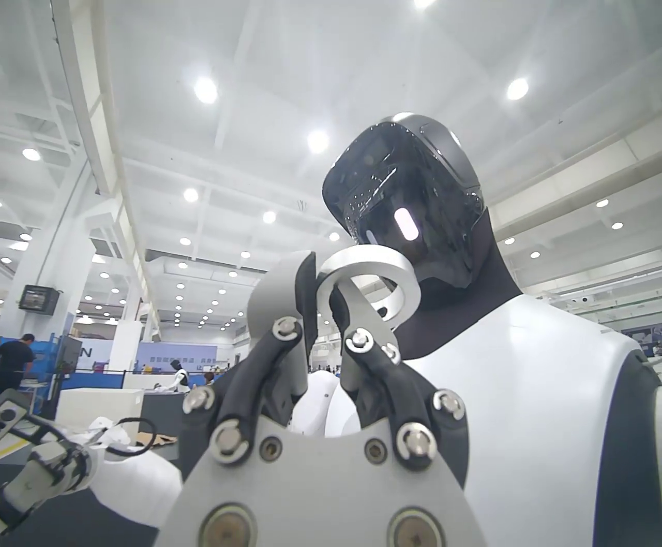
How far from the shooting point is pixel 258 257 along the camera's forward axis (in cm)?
783.8

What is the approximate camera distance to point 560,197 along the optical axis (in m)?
5.188

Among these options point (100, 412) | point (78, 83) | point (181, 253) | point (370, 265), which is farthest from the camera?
point (181, 253)

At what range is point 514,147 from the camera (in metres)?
4.910

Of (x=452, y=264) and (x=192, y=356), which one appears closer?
(x=452, y=264)

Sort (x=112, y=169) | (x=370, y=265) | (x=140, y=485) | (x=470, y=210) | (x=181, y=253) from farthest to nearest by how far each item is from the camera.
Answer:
(x=181, y=253) → (x=112, y=169) → (x=140, y=485) → (x=470, y=210) → (x=370, y=265)

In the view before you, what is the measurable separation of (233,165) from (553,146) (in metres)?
6.793

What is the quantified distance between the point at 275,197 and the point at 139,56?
333.6 centimetres

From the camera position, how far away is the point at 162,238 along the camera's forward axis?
6.984 m

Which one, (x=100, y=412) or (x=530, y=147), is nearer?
(x=100, y=412)

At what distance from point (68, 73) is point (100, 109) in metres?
0.729

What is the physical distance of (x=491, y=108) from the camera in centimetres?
428.7

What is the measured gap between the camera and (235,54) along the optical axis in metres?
3.621

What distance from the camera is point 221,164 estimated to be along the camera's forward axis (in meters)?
5.173

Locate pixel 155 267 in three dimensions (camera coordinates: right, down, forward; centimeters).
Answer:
(-521.8, -30.3, 753.1)

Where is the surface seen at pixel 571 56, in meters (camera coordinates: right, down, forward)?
(4.087, -3.623, 3.461)

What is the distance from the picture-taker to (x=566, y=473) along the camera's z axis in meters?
0.119

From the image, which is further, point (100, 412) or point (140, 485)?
point (100, 412)

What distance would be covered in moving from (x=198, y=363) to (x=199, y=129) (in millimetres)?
5868

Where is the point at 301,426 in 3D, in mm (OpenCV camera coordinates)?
(-34, 238, 389)

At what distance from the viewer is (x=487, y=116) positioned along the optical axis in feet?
14.424

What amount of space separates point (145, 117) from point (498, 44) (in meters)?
6.091

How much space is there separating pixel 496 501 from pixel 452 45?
535.9 cm
